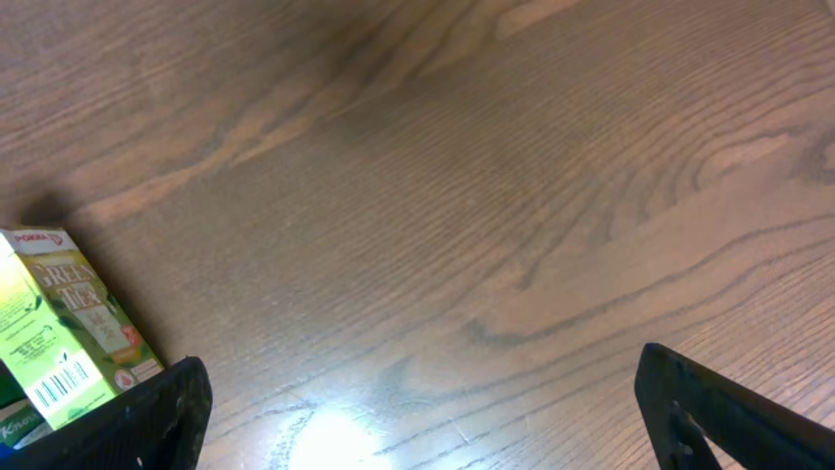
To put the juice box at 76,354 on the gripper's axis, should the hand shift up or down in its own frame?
Down
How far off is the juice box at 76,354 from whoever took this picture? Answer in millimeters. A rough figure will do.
235mm
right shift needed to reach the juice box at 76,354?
No
